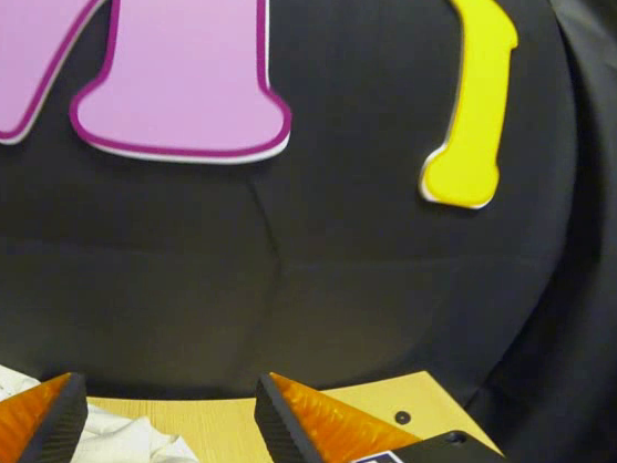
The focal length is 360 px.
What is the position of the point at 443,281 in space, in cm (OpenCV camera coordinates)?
(19.7, 7.5, 47.7)

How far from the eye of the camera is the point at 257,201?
0.297 metres

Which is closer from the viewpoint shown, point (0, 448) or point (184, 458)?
point (0, 448)

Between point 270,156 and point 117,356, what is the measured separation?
0.278 meters

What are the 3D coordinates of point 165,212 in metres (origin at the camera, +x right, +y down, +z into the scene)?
(-0.112, -0.018, 0.263)

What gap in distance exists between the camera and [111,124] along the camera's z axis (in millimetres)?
211

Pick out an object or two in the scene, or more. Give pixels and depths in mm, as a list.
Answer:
- black booth wall (144, 273): 280 mm

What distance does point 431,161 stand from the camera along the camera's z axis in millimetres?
369

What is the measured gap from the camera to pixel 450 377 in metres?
0.604

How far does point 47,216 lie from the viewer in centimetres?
21.8

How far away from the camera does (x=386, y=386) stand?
499 millimetres

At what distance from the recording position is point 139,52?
20.0 centimetres

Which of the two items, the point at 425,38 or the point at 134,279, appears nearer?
the point at 134,279

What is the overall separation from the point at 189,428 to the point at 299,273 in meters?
0.236

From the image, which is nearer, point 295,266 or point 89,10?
point 89,10

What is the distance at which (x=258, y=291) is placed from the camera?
1.115ft

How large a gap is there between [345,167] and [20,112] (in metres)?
0.275

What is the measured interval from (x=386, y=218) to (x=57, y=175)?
1.030ft
